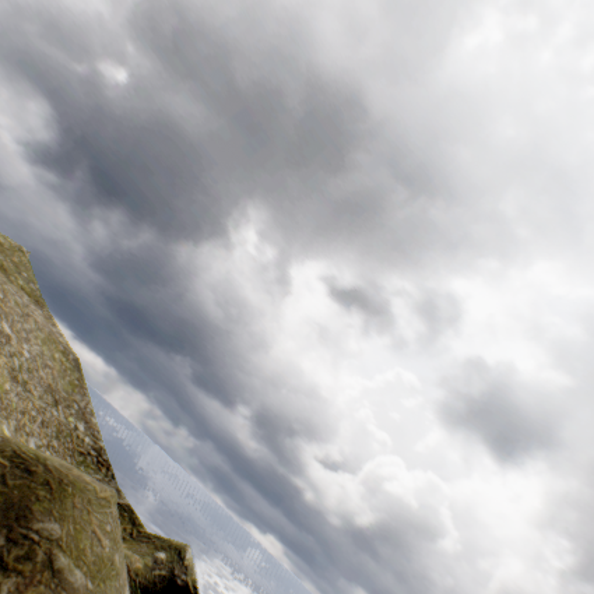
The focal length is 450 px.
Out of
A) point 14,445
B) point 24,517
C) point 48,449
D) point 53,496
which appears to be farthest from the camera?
point 48,449

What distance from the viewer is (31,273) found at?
73818 mm

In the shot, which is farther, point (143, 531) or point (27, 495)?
point (143, 531)

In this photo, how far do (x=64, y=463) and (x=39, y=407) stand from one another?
22476 mm

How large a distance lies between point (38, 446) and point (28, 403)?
14.4 feet

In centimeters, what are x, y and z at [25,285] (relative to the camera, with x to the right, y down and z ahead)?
(-3925, -173, 6690)

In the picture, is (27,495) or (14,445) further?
(14,445)

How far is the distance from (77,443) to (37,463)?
28389mm

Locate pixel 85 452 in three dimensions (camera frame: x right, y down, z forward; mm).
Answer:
(-22015, 16195, 48410)

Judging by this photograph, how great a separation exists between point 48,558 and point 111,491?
6004 mm

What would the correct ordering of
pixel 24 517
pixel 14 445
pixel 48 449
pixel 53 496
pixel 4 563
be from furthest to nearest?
pixel 48 449 > pixel 14 445 > pixel 53 496 > pixel 24 517 > pixel 4 563

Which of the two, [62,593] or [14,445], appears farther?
[14,445]

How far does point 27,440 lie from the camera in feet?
134

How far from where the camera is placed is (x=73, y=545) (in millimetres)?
20625

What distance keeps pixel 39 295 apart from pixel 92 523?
5716cm

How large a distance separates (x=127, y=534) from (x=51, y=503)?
2542 centimetres

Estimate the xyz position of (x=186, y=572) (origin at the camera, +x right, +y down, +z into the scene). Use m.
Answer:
(-9.53, 23.95, 40.10)

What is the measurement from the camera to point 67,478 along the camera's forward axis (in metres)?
23.0

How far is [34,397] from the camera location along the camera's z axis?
147 feet

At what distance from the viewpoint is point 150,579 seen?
37.3 m

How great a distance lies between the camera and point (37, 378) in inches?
1858

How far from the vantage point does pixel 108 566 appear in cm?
2211

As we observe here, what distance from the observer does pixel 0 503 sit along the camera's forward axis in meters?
19.3
